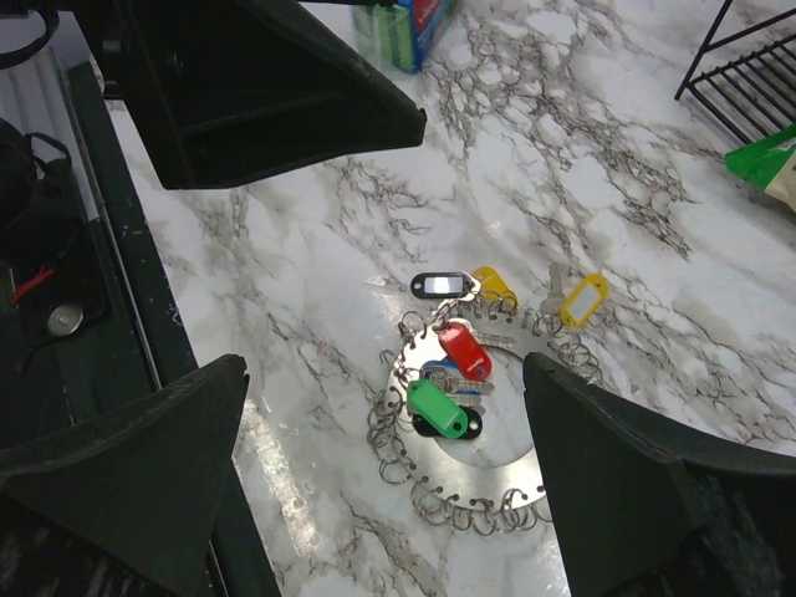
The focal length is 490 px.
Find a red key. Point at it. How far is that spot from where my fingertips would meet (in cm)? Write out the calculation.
Where the fingertips would meet: pixel (381, 365), depth ≈ 14.9 cm
Red key: pixel (457, 341), depth ≈ 35.6 cm
Ahead = object depth - fingertip depth = 35.6 - 14.9 = 20.7 cm
Right of the fingertips ≈ 4.7 cm
Down from the fingertips ≈ 1.0 cm
Distance = √(ahead² + right² + down²) = √(20.7² + 4.7² + 1.0²) = 21.3 cm
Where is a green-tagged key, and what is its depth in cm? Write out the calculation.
Pixel: (427, 398)
Edges: (409, 385), (463, 432)
Apparent size = √((463 - 409)² + (432 - 385)²) = 72 px
True size ≈ 4.9 cm
Distance from the camera = focal length · true size / apparent size = 490 · 4.9 / 72 = 33.3 cm
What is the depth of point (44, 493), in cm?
6.5
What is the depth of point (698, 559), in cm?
6.3
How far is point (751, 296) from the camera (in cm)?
36.3
